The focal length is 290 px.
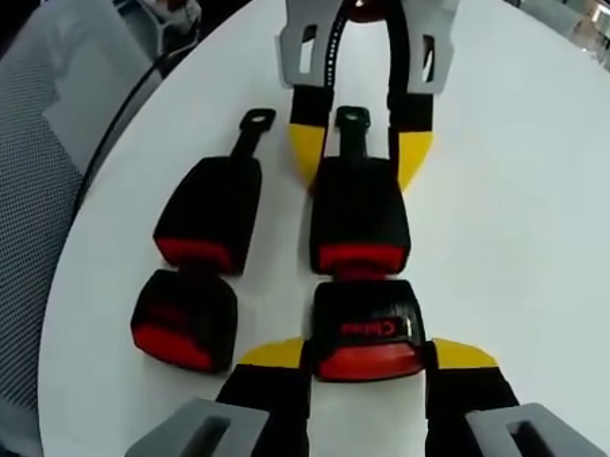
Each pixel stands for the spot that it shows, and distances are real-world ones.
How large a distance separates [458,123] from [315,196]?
0.581ft

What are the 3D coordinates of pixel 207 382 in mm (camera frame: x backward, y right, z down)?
(-133, -56, 83)

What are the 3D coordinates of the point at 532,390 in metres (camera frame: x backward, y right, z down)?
(-0.108, 0.125, 0.102)

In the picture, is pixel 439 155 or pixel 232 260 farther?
pixel 439 155

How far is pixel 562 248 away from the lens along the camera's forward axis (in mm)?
154

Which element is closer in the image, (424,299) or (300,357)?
(300,357)

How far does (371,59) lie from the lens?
1.024 ft

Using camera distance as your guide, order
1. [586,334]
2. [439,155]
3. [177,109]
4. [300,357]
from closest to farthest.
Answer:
1. [300,357]
2. [586,334]
3. [439,155]
4. [177,109]

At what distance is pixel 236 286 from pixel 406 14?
0.592 ft

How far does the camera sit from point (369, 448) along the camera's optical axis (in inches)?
4.31

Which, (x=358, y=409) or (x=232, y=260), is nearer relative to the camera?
(x=358, y=409)

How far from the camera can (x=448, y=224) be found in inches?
6.89

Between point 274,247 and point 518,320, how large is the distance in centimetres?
15.9

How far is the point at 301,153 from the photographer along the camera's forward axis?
6.78 inches

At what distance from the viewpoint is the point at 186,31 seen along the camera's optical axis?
56.56 inches

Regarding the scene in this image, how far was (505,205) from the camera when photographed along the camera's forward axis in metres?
0.180

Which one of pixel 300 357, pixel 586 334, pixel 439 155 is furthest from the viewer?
pixel 439 155

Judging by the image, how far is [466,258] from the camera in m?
0.161

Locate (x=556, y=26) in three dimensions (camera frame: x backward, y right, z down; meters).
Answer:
(-0.699, 1.167, -0.976)

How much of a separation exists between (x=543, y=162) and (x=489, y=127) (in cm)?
6.8

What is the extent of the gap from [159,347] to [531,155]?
0.330m

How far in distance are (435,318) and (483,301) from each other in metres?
0.035

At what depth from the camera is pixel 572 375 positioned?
0.104 meters
